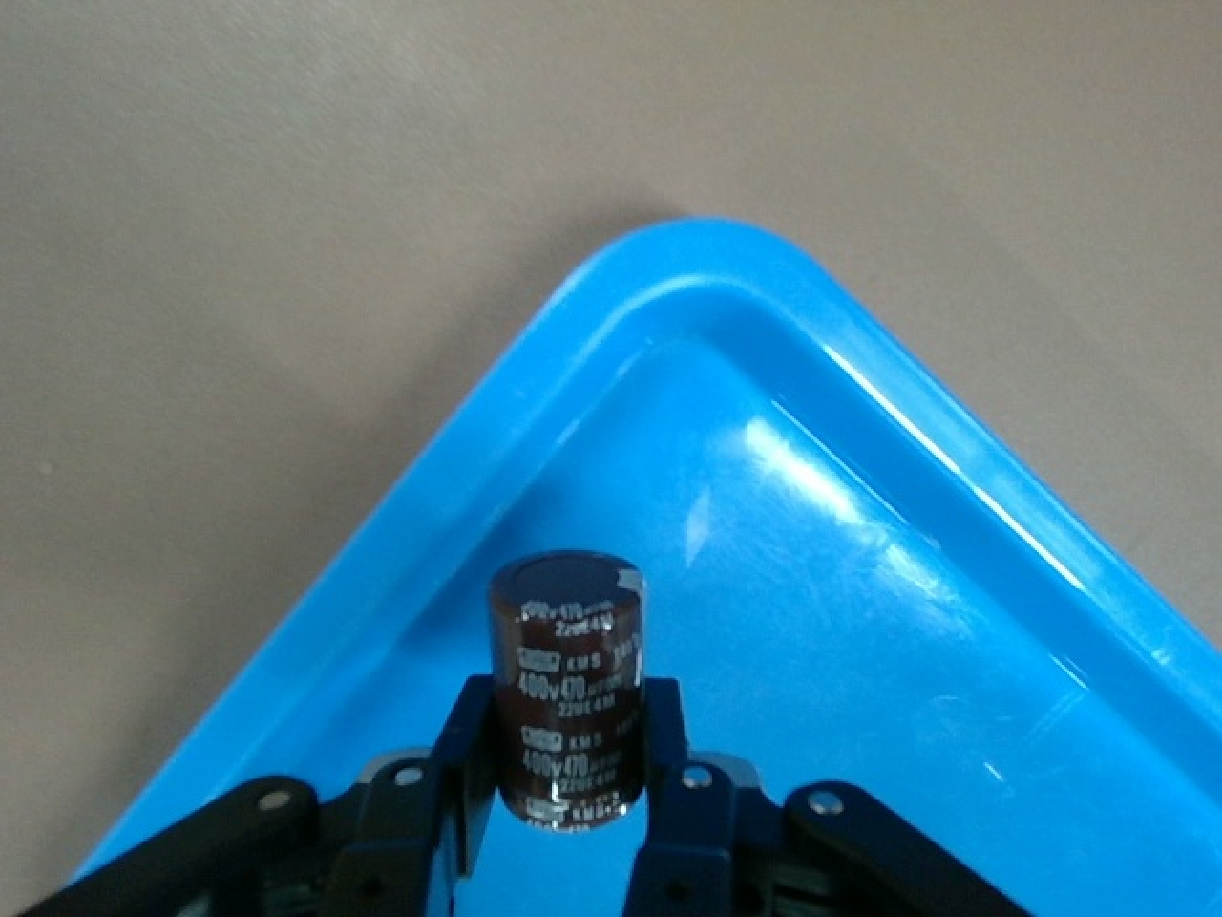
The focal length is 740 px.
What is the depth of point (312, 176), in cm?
16.9
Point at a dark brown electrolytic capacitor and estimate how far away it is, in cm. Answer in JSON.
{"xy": [568, 688], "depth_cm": 13.0}
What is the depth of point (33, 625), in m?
0.185
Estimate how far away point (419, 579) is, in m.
0.166
